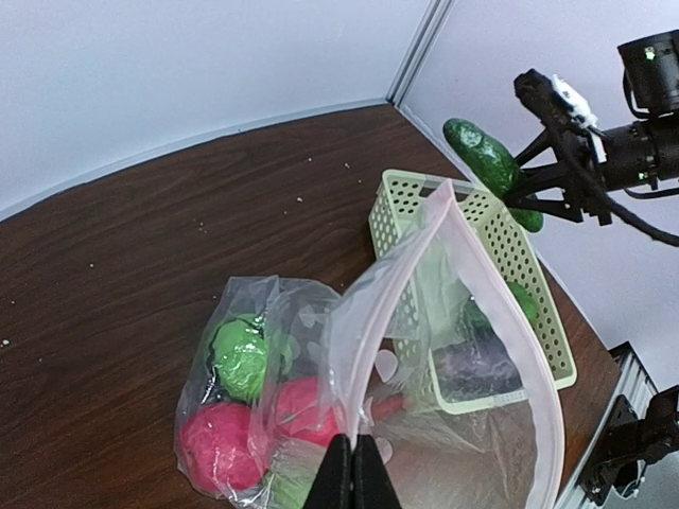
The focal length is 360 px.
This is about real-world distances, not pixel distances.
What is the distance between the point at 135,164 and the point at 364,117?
0.41 m

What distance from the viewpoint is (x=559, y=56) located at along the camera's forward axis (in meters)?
0.44

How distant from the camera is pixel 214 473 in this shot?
23.3 centimetres

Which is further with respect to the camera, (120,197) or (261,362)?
(120,197)

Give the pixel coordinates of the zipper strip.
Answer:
(366,349)

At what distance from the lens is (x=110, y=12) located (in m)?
0.26

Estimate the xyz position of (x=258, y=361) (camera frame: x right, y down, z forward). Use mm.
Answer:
(-77, 82, 291)

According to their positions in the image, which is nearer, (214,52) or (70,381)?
(70,381)

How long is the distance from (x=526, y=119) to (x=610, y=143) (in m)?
0.35

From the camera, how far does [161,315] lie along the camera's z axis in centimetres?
33.5

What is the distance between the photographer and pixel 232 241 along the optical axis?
408 mm

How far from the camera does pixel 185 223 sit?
0.40 m

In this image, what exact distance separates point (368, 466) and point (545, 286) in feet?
1.40

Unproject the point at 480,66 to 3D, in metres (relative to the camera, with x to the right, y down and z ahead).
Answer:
(0.241, -0.365, 0.555)

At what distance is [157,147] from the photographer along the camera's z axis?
17.83 inches

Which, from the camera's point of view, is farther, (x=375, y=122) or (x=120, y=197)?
(x=375, y=122)

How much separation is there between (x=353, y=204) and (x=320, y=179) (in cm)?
6.1

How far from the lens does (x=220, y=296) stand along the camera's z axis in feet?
1.21
